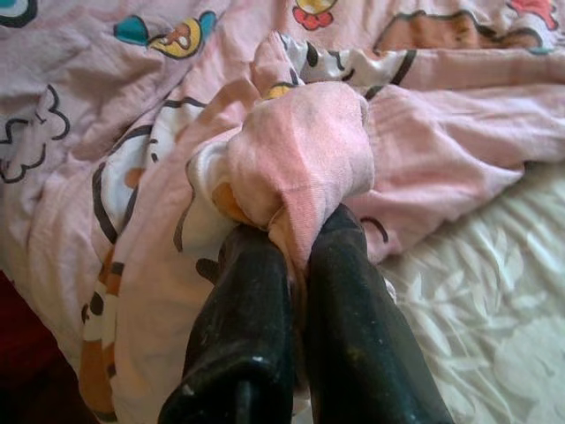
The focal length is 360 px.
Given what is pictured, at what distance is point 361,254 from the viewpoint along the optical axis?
0.212ft

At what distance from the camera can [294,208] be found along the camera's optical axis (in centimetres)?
6.9

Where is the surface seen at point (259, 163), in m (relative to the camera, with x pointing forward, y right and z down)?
(0.076, -0.004, -0.010)

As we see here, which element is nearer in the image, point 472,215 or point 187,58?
point 472,215

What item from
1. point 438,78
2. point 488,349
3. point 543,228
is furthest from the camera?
point 438,78

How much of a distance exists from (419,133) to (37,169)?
39.3cm

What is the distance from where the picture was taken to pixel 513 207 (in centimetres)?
34.3

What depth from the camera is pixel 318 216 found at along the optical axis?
0.228ft

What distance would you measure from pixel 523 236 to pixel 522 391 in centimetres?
13.7

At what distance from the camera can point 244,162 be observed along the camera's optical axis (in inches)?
3.08

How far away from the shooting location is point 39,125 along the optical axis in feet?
1.231

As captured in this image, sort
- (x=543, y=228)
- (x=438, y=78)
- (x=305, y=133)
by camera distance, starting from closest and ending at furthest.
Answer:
(x=305, y=133) → (x=543, y=228) → (x=438, y=78)

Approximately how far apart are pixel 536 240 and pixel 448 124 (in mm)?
137

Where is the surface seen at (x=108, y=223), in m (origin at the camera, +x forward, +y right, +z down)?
(0.345, -0.167, 0.014)

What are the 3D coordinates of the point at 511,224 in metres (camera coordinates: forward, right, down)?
(0.335, 0.225, 0.015)

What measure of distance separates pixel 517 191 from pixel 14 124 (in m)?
0.532

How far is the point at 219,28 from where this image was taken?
0.438 m

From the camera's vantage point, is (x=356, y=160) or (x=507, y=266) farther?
(x=507, y=266)

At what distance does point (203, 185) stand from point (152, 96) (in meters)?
0.356

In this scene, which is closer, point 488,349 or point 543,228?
point 488,349

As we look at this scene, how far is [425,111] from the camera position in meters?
0.345

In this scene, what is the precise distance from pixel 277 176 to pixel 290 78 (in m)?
0.241

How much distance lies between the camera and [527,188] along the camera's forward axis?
1.150 feet
